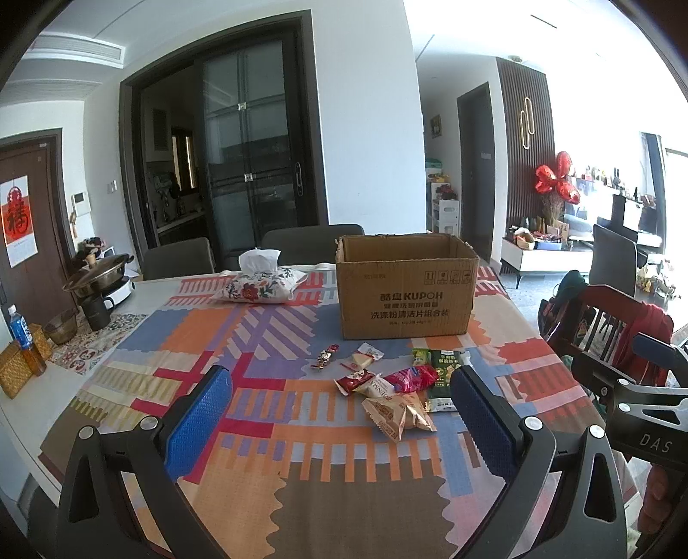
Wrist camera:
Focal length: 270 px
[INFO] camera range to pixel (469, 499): 18cm
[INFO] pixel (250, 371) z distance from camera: 40cm
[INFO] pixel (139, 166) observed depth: 144cm
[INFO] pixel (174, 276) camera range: 94cm
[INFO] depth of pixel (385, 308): 42cm
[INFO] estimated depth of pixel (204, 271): 96cm
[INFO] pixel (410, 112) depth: 122cm
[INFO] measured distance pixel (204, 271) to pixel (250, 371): 72cm
